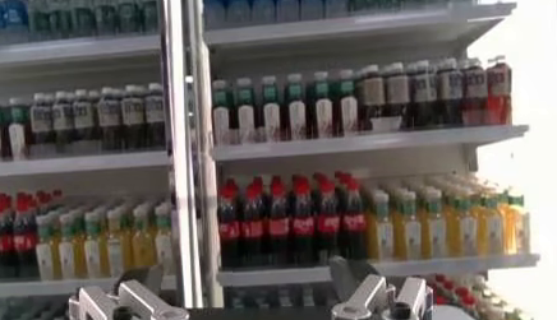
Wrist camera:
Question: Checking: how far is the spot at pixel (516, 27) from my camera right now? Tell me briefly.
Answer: The spot at pixel (516, 27) sits about 5 feet away.

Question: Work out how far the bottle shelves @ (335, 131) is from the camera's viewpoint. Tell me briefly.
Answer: The depth is 4 feet.

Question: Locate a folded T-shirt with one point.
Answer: This photo doesn't show any folded T-shirt.

